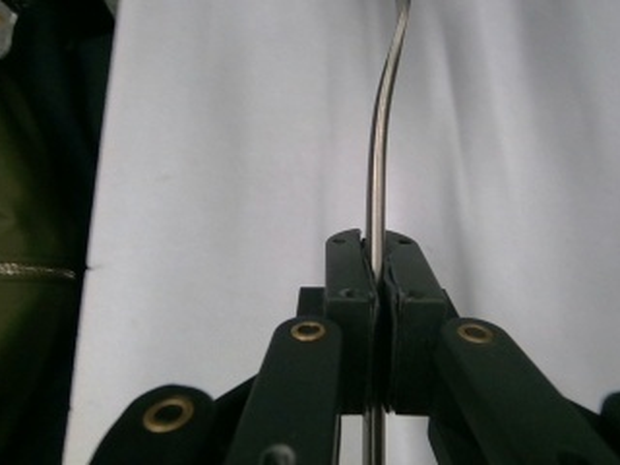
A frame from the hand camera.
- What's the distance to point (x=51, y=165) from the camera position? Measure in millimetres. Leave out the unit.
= 244
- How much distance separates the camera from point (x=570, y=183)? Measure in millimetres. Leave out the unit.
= 139
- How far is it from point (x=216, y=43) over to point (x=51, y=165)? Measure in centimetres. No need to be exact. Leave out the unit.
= 13
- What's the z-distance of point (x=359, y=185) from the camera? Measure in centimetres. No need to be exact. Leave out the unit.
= 15
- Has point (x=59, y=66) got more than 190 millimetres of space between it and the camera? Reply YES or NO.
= YES
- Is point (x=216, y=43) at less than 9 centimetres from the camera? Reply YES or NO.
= NO
